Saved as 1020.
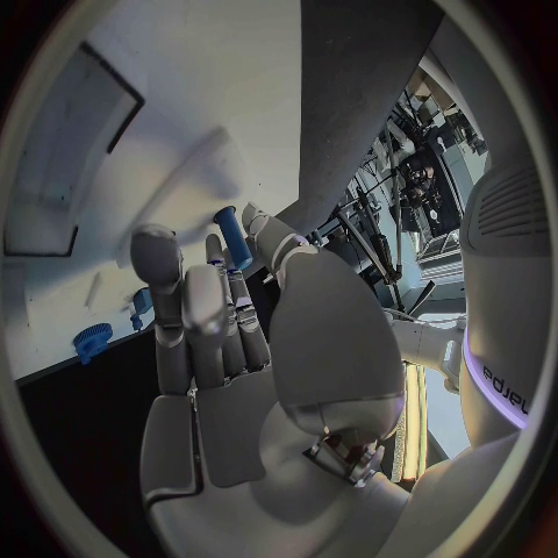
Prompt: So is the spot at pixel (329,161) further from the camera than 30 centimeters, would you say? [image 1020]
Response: Nope.

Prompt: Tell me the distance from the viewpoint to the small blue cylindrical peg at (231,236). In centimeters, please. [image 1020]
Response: 12.3 centimeters.

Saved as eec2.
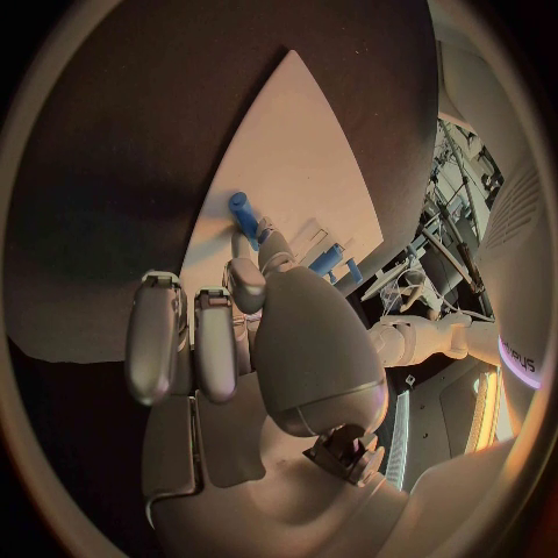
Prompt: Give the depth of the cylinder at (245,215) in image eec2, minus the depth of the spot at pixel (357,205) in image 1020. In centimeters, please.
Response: -58.3 centimeters.

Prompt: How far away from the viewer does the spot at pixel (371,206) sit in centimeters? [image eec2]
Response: 19.4 centimeters.

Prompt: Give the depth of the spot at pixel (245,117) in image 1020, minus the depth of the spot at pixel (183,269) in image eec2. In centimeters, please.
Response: -7.0 centimeters.

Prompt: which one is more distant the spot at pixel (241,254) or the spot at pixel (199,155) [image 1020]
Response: The spot at pixel (241,254).

